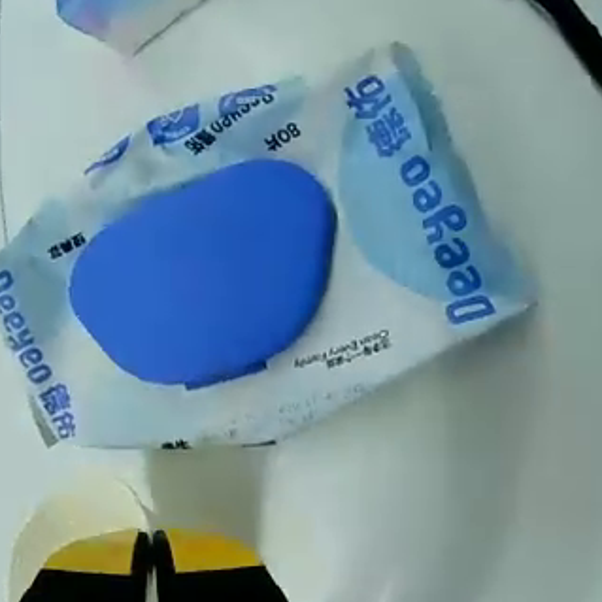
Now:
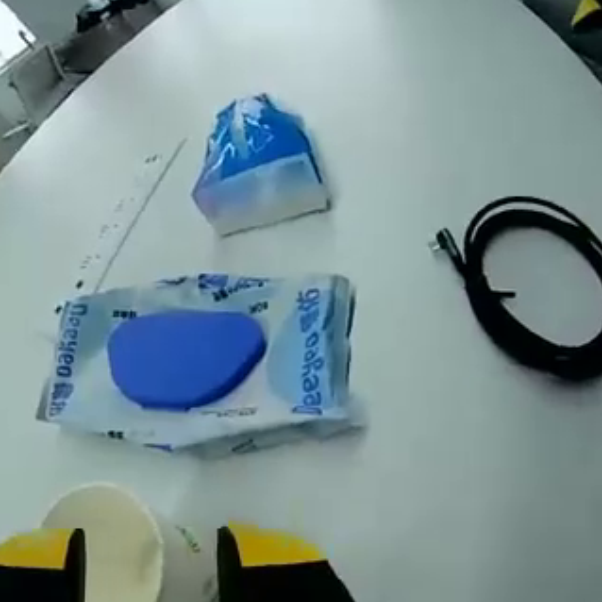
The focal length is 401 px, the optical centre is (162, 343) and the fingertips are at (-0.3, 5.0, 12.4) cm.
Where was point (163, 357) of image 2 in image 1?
[173, 289]
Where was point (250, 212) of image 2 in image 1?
out of view
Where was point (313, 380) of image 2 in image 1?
[456, 247]
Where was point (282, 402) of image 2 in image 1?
[421, 305]
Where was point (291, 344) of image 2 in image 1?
[374, 183]
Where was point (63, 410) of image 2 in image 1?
[74, 426]
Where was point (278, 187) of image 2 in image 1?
out of view
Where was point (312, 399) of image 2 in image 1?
[463, 280]
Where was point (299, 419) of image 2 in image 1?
[469, 334]
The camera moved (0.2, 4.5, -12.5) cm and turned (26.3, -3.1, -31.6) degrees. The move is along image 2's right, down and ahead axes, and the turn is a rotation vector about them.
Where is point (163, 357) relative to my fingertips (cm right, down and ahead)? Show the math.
Match in image 1: (173, 289)
Lens distortion: small
Without the rotation = (173, 289) rotated by (-26.3, 3.1, 31.6) degrees = (171, 490)
Parallax in y = 490 - 357 = 133 px
Pixels from centre = 490 - 343 = 147 px
Depth = (focal length * move down - pixels from centre * move ahead) / parallax = (401 * 4.5 - 147 * (-12.5)) / 133 = (1804.5 - (-1837.5)) / 133 = 3642 / 133 = 27.4 cm
Right of the camera = (x - centre x) * depth / focal length = (163 - 162) * 27.4 / 401 = 0.1 cm
Down from the camera = (y - centre y) * depth / focal length = (357 - 343) * 27.4 / 401 = 1.0 cm
Offset = (right, down, depth) - fingertips = (0.1, 1.0, 27.4) - (-0.3, 5.0, 12.4) = (0.4, -4.0, 15.0) cm
Would the fingertips close on that exact spot? no
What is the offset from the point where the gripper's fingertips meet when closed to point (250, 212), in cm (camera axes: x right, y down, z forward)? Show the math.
Match in image 1: out of view, so can't triangulate
Depth by eye ~ 30.6 cm
Right of the camera ~ 7.1 cm
Down from the camera ~ -10.6 cm
Offset = (right, down, depth) - fingertips = (7.1, -10.6, 30.6) - (-0.3, 5.0, 12.4) = (7.4, -15.6, 18.2) cm
Would the fingertips close on that exact spot? no
